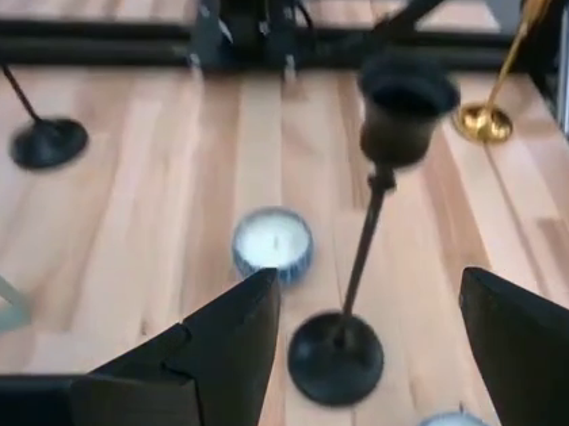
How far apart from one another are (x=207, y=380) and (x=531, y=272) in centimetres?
37.0

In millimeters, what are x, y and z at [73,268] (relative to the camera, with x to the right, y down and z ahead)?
(-167, 45, 370)

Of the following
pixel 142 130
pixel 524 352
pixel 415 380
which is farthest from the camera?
pixel 142 130

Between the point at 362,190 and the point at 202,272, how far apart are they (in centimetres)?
16.7

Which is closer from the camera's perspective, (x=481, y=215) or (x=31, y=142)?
(x=481, y=215)

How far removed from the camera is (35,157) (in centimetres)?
43.5

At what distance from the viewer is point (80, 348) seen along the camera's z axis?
327 millimetres

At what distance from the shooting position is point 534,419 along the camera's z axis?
0.232ft

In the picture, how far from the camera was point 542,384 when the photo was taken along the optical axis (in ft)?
0.222

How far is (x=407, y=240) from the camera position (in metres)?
0.381

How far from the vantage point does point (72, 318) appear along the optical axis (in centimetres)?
34.2

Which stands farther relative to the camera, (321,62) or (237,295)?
(321,62)

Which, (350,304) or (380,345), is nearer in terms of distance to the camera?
(350,304)

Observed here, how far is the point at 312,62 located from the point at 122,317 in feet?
1.169

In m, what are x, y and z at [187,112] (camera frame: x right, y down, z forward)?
(-0.103, -0.109, 0.489)

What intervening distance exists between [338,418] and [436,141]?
0.304 metres

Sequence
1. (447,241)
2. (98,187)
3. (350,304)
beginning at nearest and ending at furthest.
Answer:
(350,304) → (447,241) → (98,187)

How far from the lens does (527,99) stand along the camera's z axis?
506 millimetres

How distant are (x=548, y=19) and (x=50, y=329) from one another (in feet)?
1.936

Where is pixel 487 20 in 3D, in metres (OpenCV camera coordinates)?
(0.287, -0.274, 0.592)

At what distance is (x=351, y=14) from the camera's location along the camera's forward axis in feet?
2.039

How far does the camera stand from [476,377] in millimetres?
304

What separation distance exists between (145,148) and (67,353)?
21.1 cm
